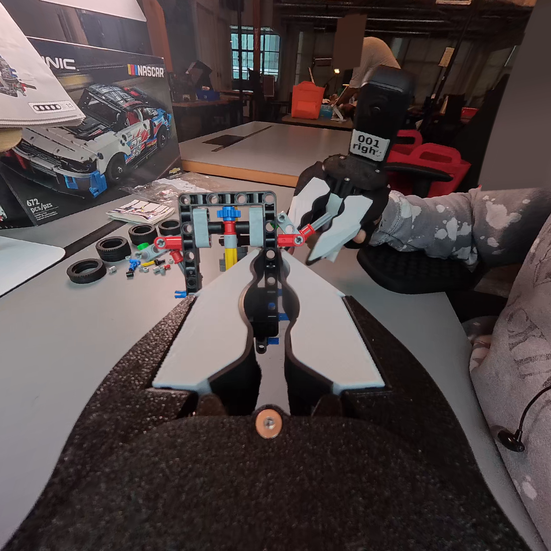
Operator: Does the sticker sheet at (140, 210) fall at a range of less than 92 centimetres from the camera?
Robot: yes
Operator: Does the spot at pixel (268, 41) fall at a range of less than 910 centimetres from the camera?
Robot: yes
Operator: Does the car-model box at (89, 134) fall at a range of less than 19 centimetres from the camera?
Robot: no
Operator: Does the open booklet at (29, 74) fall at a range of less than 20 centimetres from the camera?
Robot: no
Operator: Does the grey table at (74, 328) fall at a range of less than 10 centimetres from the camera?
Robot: no
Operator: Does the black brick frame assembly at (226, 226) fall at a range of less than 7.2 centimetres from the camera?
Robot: no
